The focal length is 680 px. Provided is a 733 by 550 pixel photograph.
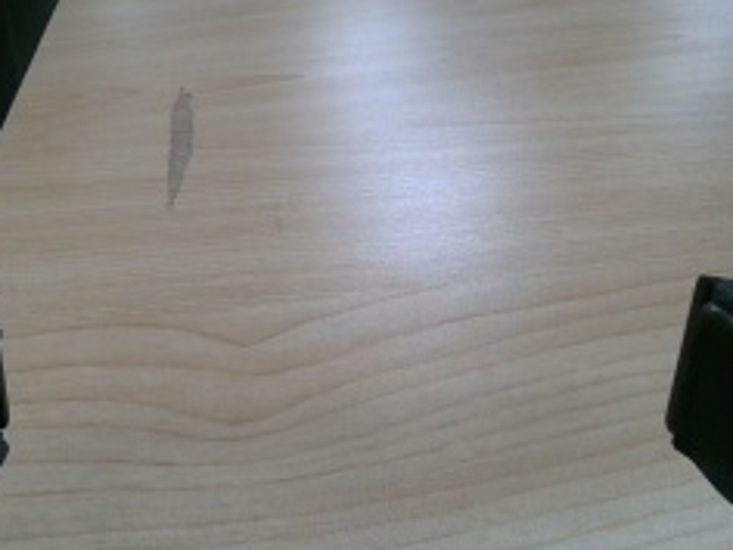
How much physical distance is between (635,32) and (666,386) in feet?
0.739

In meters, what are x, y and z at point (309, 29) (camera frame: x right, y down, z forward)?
(-0.029, -0.123, 0.338)

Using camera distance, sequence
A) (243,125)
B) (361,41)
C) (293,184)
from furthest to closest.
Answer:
(361,41) > (243,125) > (293,184)

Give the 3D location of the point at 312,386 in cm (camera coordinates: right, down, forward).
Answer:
(-1.3, 2.7, 16.1)

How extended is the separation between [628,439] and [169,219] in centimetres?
14.4

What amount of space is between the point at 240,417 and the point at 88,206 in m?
0.106

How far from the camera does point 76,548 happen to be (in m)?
0.126

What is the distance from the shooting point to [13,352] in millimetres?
165

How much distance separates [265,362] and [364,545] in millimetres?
53

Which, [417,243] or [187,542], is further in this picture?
[417,243]

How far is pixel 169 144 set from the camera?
25.0cm

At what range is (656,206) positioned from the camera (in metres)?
0.224

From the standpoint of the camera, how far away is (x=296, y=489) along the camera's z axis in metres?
0.140

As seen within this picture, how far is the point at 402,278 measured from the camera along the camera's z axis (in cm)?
19.3

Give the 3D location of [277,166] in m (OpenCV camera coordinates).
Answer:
(-0.032, -0.038, 0.238)

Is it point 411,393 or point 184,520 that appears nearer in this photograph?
point 184,520

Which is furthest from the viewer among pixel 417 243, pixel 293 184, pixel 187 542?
pixel 293 184

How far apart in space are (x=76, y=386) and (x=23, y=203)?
0.092 meters

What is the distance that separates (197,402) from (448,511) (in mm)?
62

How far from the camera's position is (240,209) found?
21.7 centimetres

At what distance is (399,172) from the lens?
237 millimetres

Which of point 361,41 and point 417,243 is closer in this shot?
point 417,243

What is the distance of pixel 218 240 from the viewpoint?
0.671 feet
